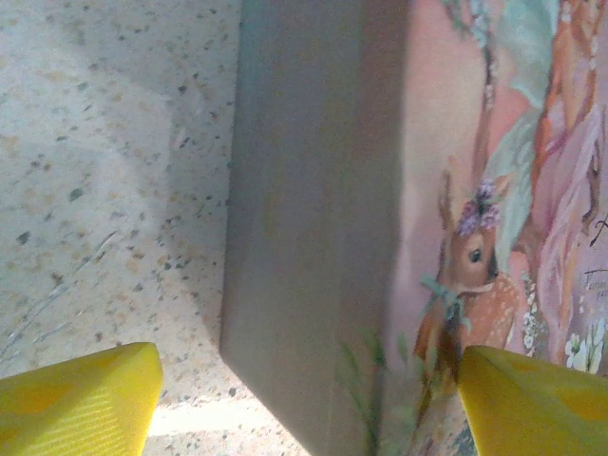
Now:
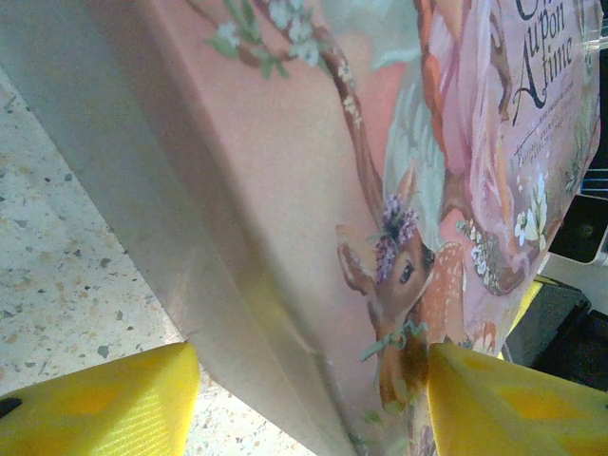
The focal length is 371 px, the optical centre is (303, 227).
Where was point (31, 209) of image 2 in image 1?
[202, 285]
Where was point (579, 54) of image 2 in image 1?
out of view
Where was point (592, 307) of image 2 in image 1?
out of view
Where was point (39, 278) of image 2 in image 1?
[200, 335]
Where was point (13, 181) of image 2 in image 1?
[195, 266]
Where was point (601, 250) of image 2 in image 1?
out of view
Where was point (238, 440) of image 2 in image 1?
out of view
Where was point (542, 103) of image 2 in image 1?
out of view
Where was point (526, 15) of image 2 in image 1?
out of view
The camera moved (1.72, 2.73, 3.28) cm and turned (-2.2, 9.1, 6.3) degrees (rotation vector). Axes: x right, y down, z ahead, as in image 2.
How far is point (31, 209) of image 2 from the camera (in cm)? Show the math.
In image 1: (202, 285)
Lens distortion: small
Without the rotation = (202, 285) rotated by (2.2, -9.1, -6.3) degrees = (143, 288)
Disparity in x = 143 - 31 = 112 px
Pixels from centre = 143 - 303 = -160 px
Depth = (focal length * move right - pixels from centre * move ahead) / disparity = (371 * 1.72 - (-160) * 3.28) / 112 = (638.12 - (-524.8)) / 112 = 1162.92 / 112 = 10.4 cm
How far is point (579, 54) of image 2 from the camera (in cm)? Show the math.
In image 1: out of view, so can't triangulate
Estimated depth: about 16.4 cm
